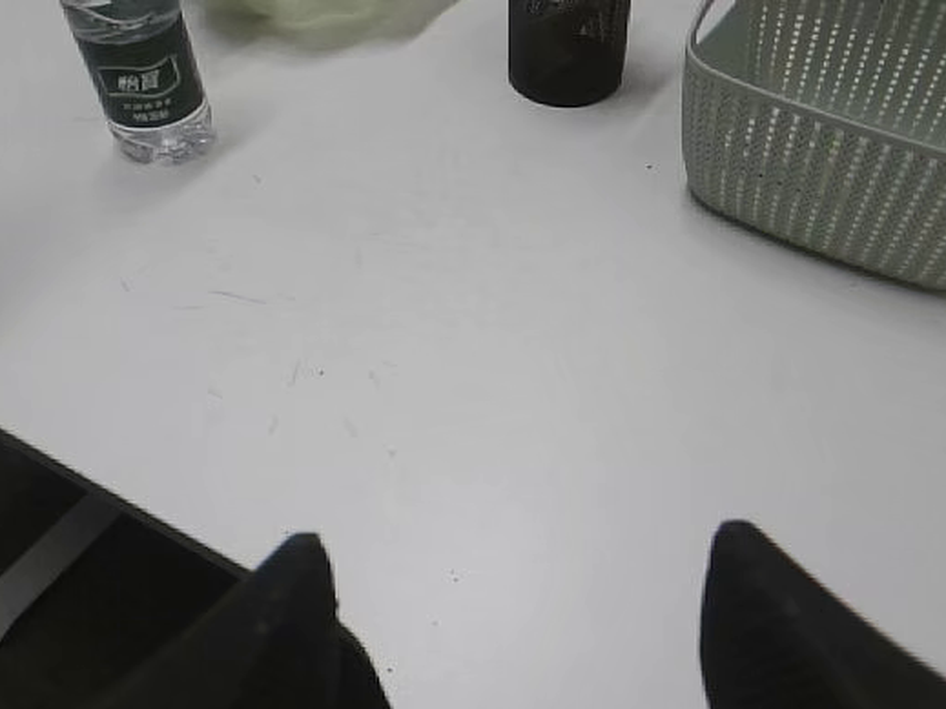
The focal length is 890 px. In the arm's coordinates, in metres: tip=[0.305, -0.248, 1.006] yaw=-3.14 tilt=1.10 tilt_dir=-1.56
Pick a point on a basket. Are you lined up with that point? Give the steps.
Basket: at (895, 137)
Where the gripper would land if lowered straight down: below the image
Offset right in the image ≈ 0.173 m
Offset up in the image ≈ 0.294 m
Image right, in the arm's axes = (cos(yaw), sin(yaw)) = (cos(-3.14), sin(-3.14)) = (-1.000, -0.002)
Image up, in the arm's axes = (-sin(yaw), cos(yaw)) = (0.002, -1.000)
Move = offset right × image right + offset up × image up = 0.173 × (-1.000, -0.002) + 0.294 × (0.002, -1.000) = (-0.172, -0.294) m
New position = tip + move = (0.305, -0.248) + (-0.172, -0.294) = (0.133, -0.542) m
Length of the move = √((-0.172)² + (-0.294)²) = 0.341 m
Lined up (within 0.02 m)? 0.341 ≥ 0.02, so no
